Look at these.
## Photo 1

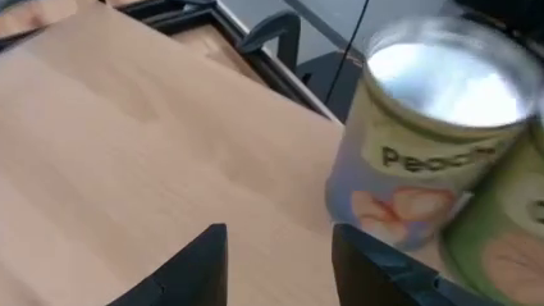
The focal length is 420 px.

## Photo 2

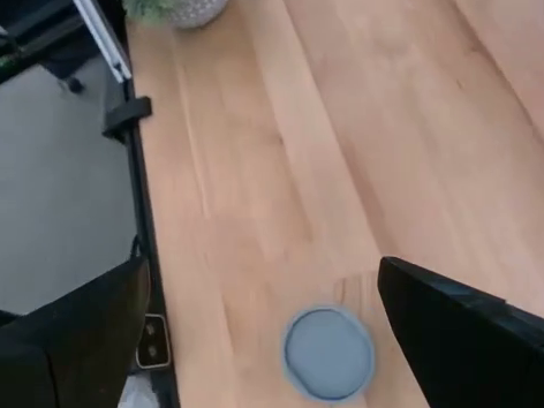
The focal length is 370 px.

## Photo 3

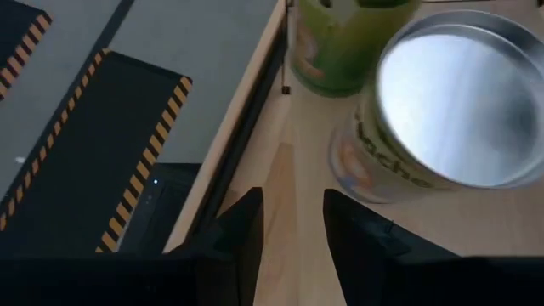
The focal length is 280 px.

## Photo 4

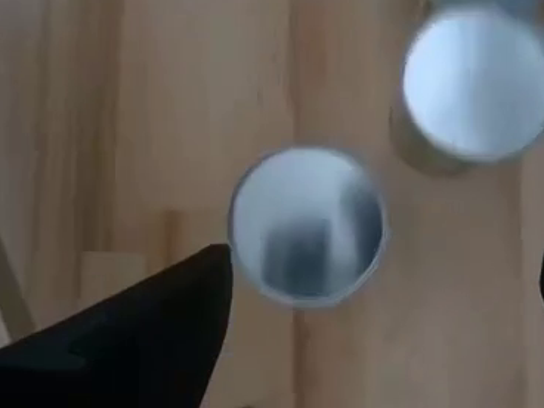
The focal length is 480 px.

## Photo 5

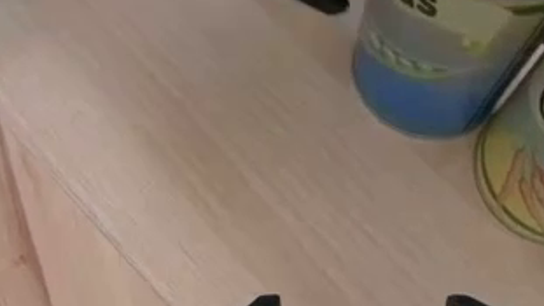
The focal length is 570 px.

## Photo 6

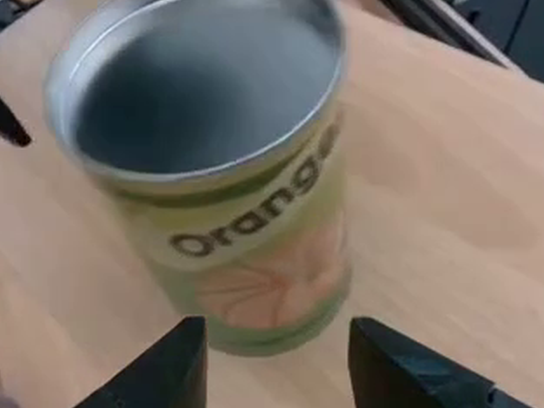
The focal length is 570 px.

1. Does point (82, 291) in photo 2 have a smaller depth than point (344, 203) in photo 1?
Yes
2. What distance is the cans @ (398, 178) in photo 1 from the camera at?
17.4 centimetres
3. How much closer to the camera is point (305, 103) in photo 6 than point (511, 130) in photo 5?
7.7 centimetres
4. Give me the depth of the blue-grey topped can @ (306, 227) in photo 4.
20.1 centimetres
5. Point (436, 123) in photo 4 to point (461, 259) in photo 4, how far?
11.9 centimetres
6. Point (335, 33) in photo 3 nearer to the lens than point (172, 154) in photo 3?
Yes
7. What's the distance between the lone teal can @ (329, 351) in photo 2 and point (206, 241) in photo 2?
14.9 centimetres
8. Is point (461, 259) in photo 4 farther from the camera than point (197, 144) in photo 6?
Yes
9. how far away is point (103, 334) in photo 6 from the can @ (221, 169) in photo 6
11.7 centimetres
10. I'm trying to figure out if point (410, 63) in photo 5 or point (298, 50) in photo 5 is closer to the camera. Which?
Point (410, 63) in photo 5
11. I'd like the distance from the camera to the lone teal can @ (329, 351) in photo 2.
26.5 centimetres
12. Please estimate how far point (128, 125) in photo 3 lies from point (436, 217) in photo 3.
128.0 centimetres
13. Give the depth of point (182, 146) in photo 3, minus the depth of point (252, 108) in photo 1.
93.4 centimetres
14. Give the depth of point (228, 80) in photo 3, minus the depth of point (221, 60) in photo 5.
104.2 centimetres
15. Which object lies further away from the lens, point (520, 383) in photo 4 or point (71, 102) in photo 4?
Point (71, 102) in photo 4
